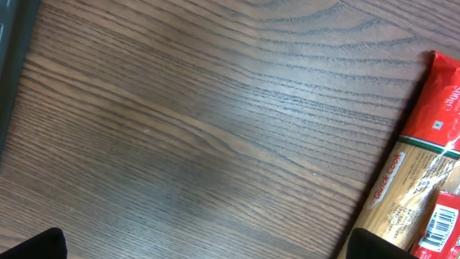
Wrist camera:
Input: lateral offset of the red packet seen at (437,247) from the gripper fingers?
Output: right by 168 mm
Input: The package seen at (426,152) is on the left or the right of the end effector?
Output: right
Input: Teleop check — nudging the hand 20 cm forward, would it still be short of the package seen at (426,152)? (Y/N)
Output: N
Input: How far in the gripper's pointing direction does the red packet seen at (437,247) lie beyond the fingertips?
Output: 68 mm
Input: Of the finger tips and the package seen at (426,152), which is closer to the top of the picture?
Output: the package seen at (426,152)
